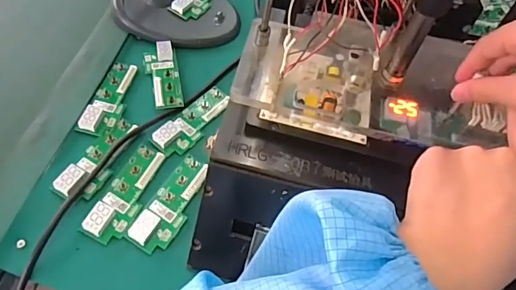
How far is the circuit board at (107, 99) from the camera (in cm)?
47.9
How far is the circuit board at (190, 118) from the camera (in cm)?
47.0
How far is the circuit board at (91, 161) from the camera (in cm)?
42.8
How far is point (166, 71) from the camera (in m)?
0.50
